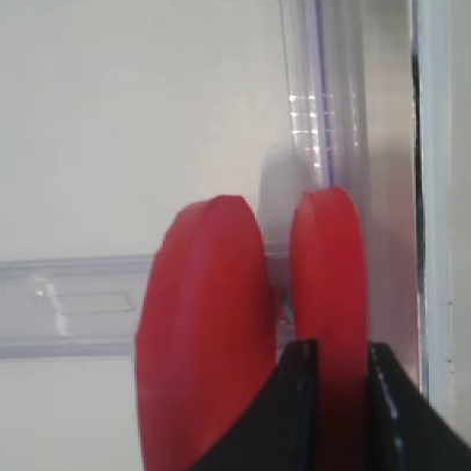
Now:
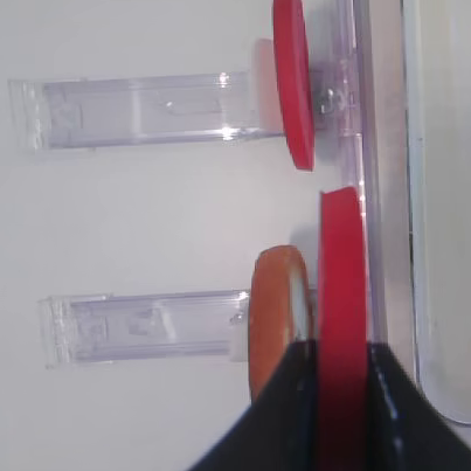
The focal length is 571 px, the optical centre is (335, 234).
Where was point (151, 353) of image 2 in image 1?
out of view
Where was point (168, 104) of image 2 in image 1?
[54, 293]
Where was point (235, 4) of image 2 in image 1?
[145, 145]
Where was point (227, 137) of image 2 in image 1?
hidden
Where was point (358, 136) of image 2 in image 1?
hidden
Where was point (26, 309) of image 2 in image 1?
out of view
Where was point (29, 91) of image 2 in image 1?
out of view
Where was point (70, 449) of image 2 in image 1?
out of view
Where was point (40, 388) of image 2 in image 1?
out of view
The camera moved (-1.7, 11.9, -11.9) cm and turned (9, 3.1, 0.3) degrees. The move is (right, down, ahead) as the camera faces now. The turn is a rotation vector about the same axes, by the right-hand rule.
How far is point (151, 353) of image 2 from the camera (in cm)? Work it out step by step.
In image 1: out of view, so can't triangulate
Depth by eye ≈ 31.8 cm
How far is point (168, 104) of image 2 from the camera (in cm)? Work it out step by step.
In image 1: (54, 293)
Lens distortion: small
With the camera's turn undone = (54, 293) rotated by (-9, -3.1, -0.3) degrees = (6, 391)
Disparity in y = 391 − 104 = 287 px
Pixels from centre = 391 − 234 = 157 px
Depth = (focal length × move down − pixels from centre × move ahead) / disparity = (571 × 11.9 − 157 × (-11.9)) / 287 = (6794.9 − (-1868.3)) / 287 = 8663.2 / 287 = 30.2 cm
